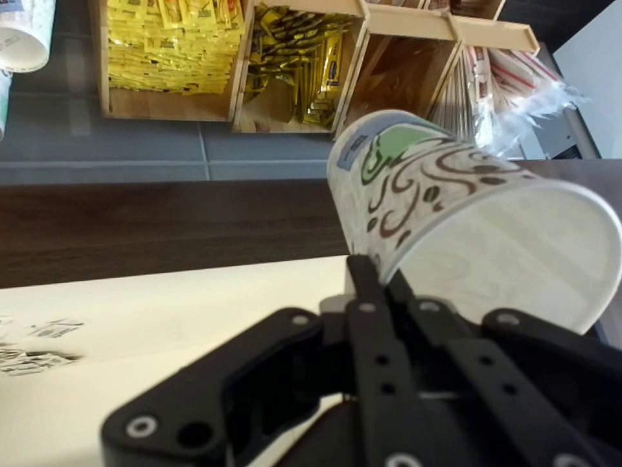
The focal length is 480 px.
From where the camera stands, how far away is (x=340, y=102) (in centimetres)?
69.8

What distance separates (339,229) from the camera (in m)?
0.319

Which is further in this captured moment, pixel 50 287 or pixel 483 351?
pixel 50 287

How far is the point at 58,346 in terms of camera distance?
36.8cm

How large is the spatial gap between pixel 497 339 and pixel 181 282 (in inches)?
8.07

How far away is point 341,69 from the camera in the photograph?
0.669 meters

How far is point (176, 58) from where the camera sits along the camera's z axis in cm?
55.5

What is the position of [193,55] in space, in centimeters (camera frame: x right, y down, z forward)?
(-14.0, -21.2, 55.9)

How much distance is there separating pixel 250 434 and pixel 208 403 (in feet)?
0.062

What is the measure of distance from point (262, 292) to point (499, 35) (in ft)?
2.103

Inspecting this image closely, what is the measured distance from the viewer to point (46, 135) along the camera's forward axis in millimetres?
586

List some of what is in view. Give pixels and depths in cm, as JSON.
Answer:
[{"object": "white paper cup", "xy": [415, 174], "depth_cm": 16.3}]

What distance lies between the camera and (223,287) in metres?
0.316

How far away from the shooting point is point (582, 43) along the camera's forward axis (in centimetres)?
264.9

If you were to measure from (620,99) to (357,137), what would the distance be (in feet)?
9.134

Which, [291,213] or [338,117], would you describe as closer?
[291,213]

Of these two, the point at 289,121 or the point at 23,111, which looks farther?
the point at 289,121

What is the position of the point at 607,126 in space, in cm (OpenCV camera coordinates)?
(151.4, -54.7, 254.0)
